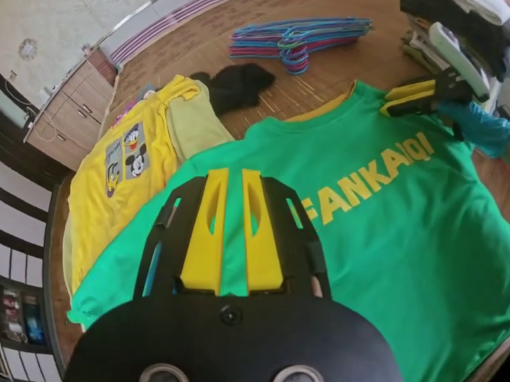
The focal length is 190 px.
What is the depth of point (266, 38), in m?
0.52
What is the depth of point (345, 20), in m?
0.41
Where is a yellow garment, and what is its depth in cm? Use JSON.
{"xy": [193, 124], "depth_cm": 41.7}
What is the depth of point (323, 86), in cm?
43.0
